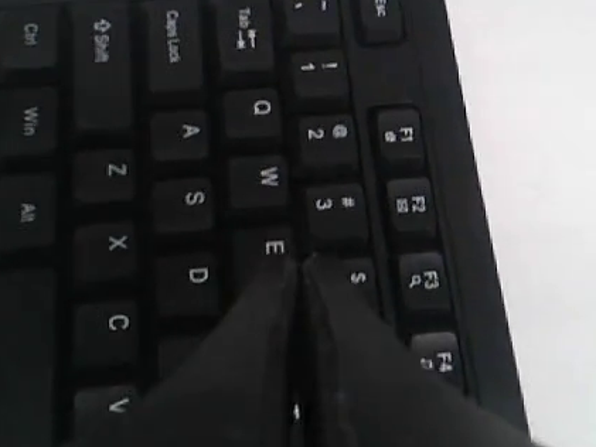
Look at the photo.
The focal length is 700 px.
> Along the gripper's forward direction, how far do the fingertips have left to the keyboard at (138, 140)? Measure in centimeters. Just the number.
7.0
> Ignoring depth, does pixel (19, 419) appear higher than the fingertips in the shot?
no
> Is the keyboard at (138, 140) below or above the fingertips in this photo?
above
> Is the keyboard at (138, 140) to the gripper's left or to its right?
left
